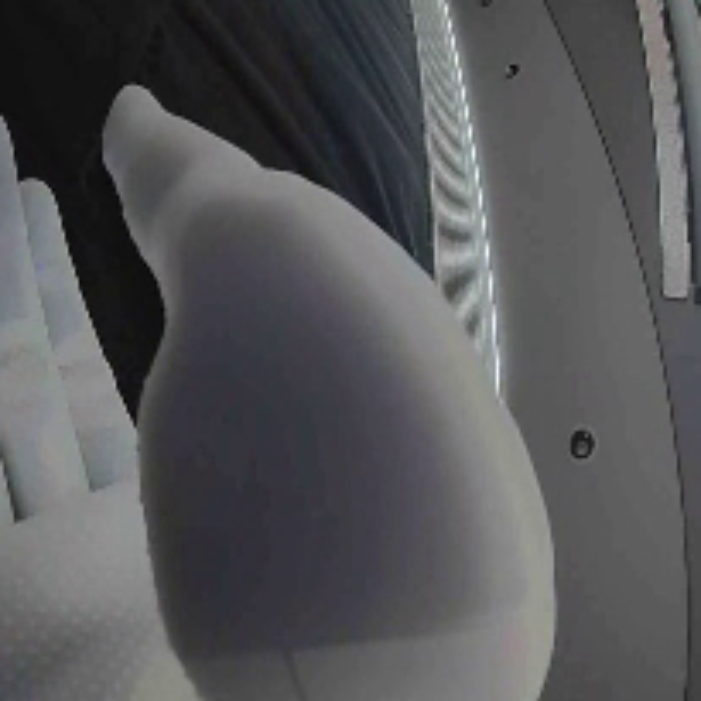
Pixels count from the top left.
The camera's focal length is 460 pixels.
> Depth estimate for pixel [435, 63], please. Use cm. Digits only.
225
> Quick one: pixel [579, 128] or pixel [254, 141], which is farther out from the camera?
pixel [579, 128]
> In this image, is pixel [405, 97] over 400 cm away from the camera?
no
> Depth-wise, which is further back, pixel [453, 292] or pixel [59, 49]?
pixel [453, 292]
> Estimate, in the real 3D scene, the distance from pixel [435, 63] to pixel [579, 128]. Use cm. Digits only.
87
